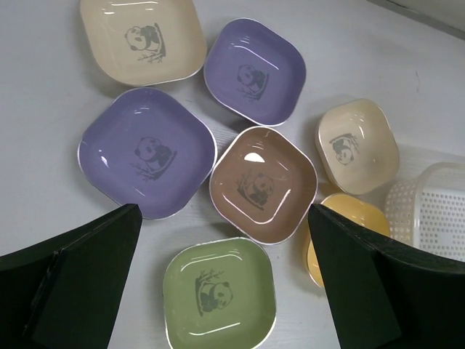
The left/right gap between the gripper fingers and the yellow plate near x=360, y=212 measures 0.208m to the right.
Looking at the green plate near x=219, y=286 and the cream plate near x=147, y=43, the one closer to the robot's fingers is the green plate.
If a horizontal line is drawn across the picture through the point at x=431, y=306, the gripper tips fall above it.
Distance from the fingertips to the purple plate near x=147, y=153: 0.252m.
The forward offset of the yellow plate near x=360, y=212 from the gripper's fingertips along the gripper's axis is 0.160m.
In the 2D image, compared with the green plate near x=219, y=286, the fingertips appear higher.
